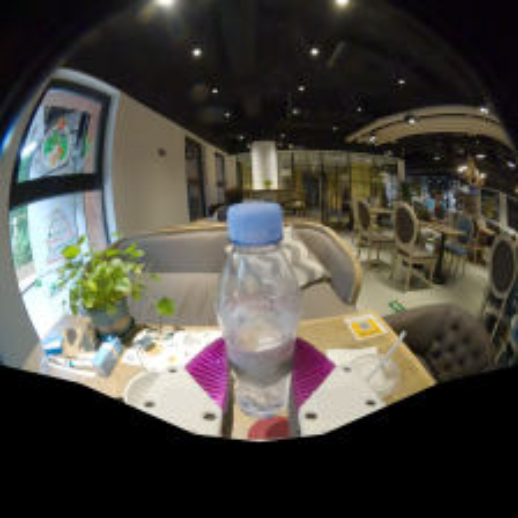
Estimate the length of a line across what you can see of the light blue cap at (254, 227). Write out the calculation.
Real size ≈ 1.6 cm
Opposite edges: (254, 204), (254, 243)
Apparent size = 243 − 204 = 39 px
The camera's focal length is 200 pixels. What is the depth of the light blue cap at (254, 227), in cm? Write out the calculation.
Depth = focal length × real size ÷ apparent size = 200 × 1.6 ÷ 39 = 8.2 cm
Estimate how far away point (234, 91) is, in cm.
252.6
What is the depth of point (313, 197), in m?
5.789
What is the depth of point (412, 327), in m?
0.593
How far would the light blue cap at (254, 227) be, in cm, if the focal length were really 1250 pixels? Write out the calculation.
Depth = focal length × real size ÷ apparent size = 1250 × 1.6 ÷ 39 = 51.3 cm
